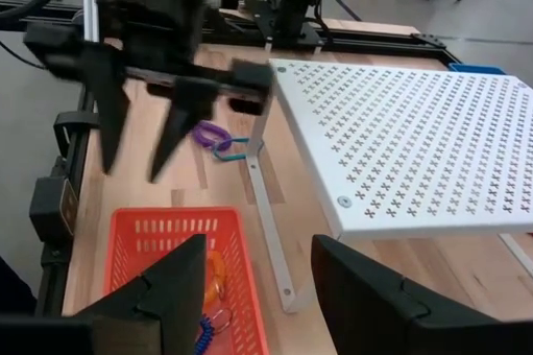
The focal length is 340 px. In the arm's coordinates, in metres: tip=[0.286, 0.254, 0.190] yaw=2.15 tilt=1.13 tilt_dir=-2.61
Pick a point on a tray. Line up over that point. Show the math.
Tray: at (140, 243)
Spot straight below the gripper: (233, 331)
Offset right in the image ≈ -0.073 m
Offset up in the image ≈ 0.121 m
Image right, in the arm's axes = (cos(yaw), sin(yaw)) = (cos(2.15), sin(2.15)) = (-0.547, 0.837)
Image up, in the arm's axes = (-sin(yaw), cos(yaw)) = (-0.837, -0.547)
Move = offset right × image right + offset up × image up = -0.073 × (-0.547, 0.837) + 0.121 × (-0.837, -0.547) = (-0.061, -0.127) m
New position = tip + move = (0.286, 0.254) + (-0.061, -0.127) = (0.225, 0.127) m
Distance to move = √((-0.061)² + (-0.127)²) = 0.141 m
Lined up already (within 0.02 m)? 0.141 ≥ 0.02, so no
